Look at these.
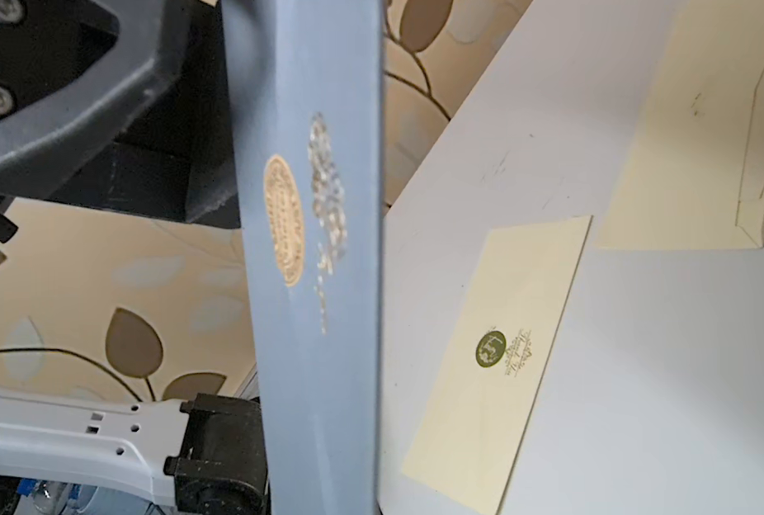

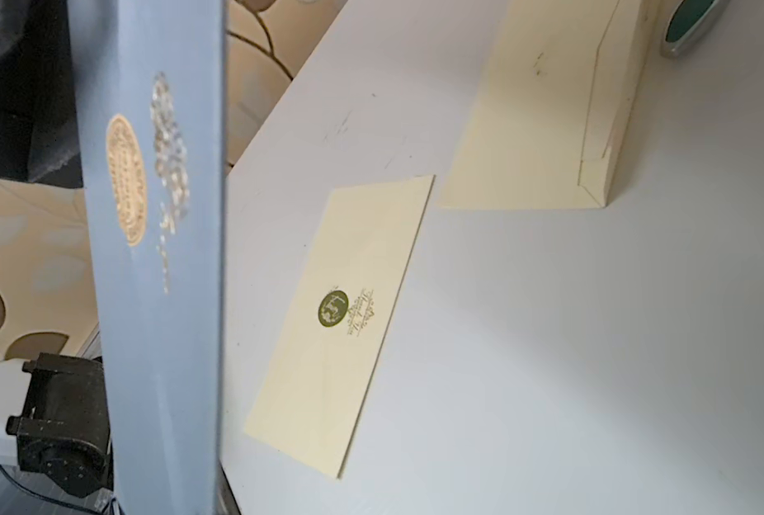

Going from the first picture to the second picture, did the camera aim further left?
no
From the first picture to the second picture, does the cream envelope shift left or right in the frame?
left
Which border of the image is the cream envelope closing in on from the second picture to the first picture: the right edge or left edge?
right edge
